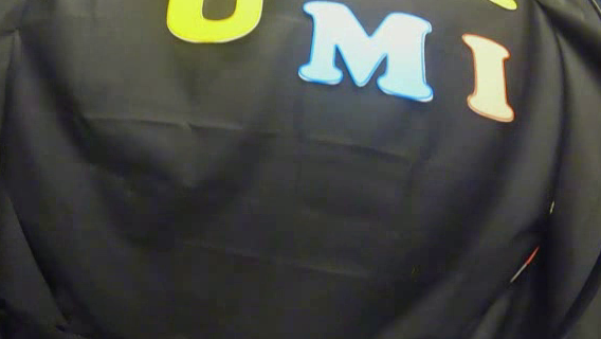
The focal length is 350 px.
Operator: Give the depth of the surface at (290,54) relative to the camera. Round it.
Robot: I'd say 83 centimetres.
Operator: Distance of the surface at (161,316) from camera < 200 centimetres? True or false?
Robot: true
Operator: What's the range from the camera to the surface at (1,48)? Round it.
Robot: Roughly 71 centimetres.
